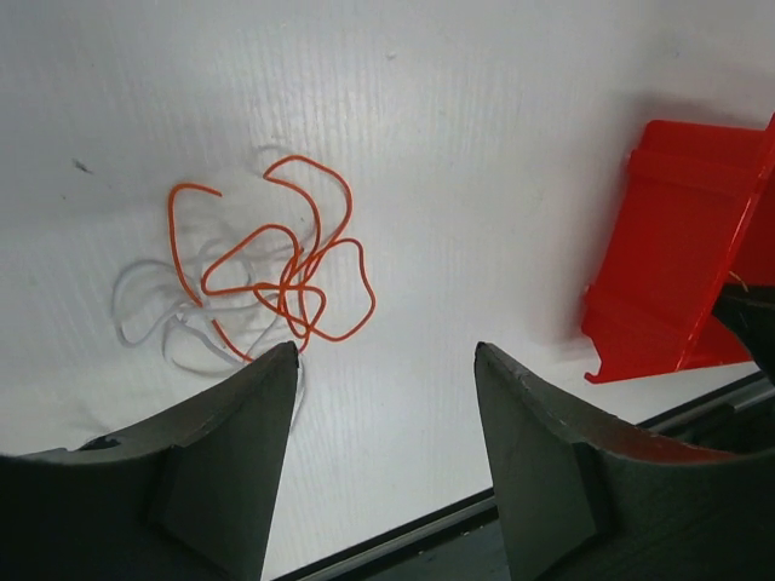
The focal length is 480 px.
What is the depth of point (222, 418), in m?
0.09
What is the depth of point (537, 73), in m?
0.24
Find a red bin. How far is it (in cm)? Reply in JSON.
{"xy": [695, 223], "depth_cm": 25.9}
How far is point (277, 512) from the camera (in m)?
0.29
